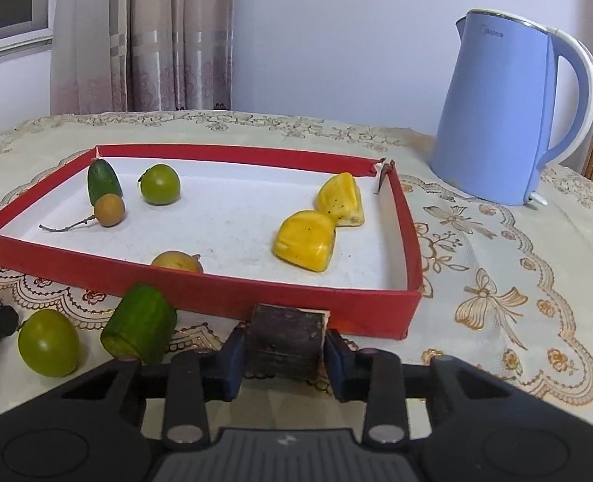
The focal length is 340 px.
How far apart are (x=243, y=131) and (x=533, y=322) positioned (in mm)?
444

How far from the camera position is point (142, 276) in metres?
0.17

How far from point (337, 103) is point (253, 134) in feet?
2.52

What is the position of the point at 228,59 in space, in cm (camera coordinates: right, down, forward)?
(-26.5, -72.3, 121.0)

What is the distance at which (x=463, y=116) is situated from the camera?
1.186 feet

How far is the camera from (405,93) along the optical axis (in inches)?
40.50

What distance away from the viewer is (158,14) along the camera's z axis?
2.534ft

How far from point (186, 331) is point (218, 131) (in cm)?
38.4

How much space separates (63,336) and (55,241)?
13.7cm

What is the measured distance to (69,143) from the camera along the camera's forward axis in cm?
45.4

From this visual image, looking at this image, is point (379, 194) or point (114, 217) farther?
point (379, 194)

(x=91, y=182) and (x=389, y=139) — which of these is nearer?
(x=91, y=182)

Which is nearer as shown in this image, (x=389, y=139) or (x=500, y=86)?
(x=500, y=86)

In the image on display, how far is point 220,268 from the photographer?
22.5cm

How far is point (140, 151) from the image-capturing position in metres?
0.34

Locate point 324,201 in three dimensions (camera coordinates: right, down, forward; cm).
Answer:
(2.3, -3.2, 28.0)

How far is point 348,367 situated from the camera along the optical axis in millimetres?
94
